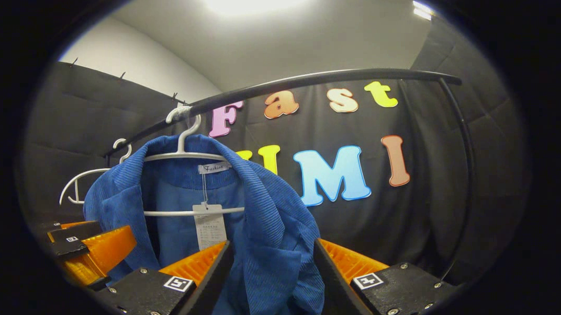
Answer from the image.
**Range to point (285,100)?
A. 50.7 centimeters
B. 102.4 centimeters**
B. 102.4 centimeters

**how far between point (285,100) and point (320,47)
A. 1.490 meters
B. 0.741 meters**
A. 1.490 meters

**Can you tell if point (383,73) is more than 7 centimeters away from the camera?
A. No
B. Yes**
B. Yes

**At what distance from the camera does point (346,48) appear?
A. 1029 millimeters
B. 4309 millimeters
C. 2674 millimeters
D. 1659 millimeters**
D. 1659 millimeters

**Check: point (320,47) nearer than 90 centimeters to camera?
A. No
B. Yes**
A. No

